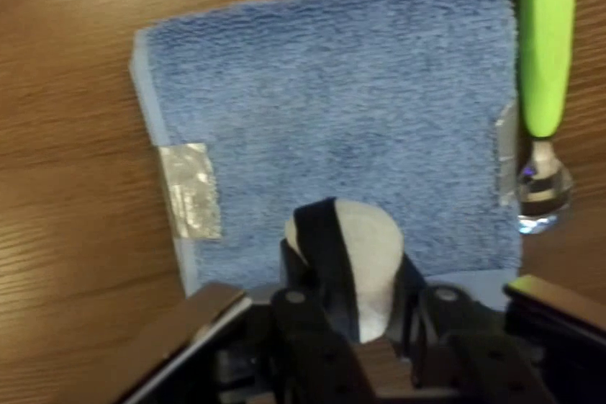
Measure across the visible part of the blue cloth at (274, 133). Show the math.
Actual span: about 16.1 cm
Edge pixels: (151, 139), (494, 123)
Span in the image = sqrt((494 - 151)^2 + (139 - 123)^2) = 343 px
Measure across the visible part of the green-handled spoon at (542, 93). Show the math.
Actual span: about 2.1 cm
Edge pixels: (520, 93), (565, 94)
Span in the image = sqrt((565 - 520)^2 + (94 - 93)^2) = 45 px
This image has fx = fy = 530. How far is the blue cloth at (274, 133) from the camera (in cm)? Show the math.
Distance = focal length * actual span / span in the image = 530 * 16.1 / 343 = 24.9 cm
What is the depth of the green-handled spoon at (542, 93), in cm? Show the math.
Distance = focal length * actual span / span in the image = 530 * 2.1 / 45 = 24.7 cm
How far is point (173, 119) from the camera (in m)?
0.250
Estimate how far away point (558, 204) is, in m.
0.273
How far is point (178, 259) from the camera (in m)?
0.283
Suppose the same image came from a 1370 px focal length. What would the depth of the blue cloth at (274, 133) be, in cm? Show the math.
Distance = focal length * actual span / span in the image = 1370 * 16.1 / 343 = 64.3 cm
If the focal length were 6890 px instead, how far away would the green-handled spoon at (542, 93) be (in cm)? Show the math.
Distance = focal length * actual span / span in the image = 6890 * 2.1 / 45 = 321.5 cm
